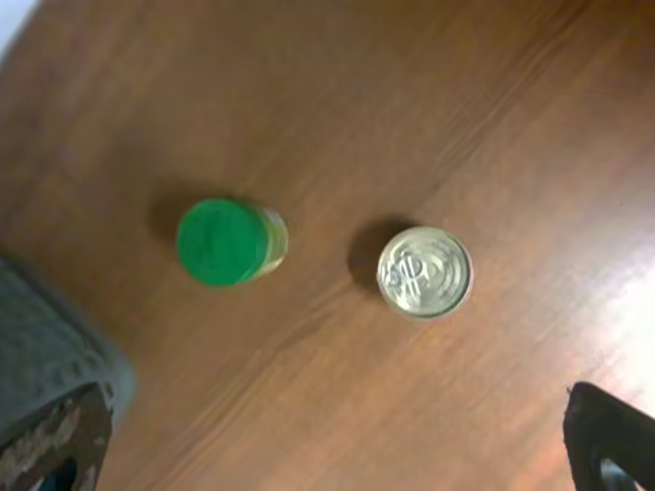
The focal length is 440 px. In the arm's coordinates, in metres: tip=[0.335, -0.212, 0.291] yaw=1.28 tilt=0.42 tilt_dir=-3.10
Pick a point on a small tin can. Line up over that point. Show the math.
Small tin can: at (423, 266)
Spot straight below the gripper: (390, 276)
Offset right in the picture ≈ 0.027 m
Offset up in the picture ≈ 0.008 m
Picture right, in the arm's axes = (cos(yaw), sin(yaw)) = (cos(1.28), sin(1.28)) = (0.287, 0.958)
Picture up, in the arm's axes = (-sin(yaw), cos(yaw)) = (-0.958, 0.287)
Move = offset right × picture right + offset up × picture up = 0.027 × (0.287, 0.958) + 0.008 × (-0.958, 0.287) = (0.000, 0.028) m
Target = tip + move = (0.335, -0.212) + (0.000, 0.028) = (0.335, -0.184) m
Distance to move = √(0.000² + 0.028²) = 0.028 m
Lined up already (within 0.02 m)? 0.028 ≥ 0.02, so no
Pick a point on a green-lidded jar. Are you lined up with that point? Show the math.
Green-lidded jar: at (232, 236)
Spot straight below the gripper: (390, 276)
Offset right in the picture ≈ -0.114 m
Offset up in the picture ≈ 0.033 m
Picture right, in the arm's axes = (cos(yaw), sin(yaw)) = (cos(1.28), sin(1.28)) = (0.287, 0.958)
Picture up, in the arm's axes = (-sin(yaw), cos(yaw)) = (-0.958, 0.287)
Move = offset right × picture right + offset up × picture up = -0.114 × (0.287, 0.958) + 0.033 × (-0.958, 0.287) = (-0.064, -0.100) m
Target = tip + move = (0.335, -0.212) + (-0.064, -0.100) = (0.271, -0.312) m
Distance to move = √((-0.064)² + (-0.100)²) = 0.119 m
Lined up (within 0.02 m)? 0.119 ≥ 0.02, so no
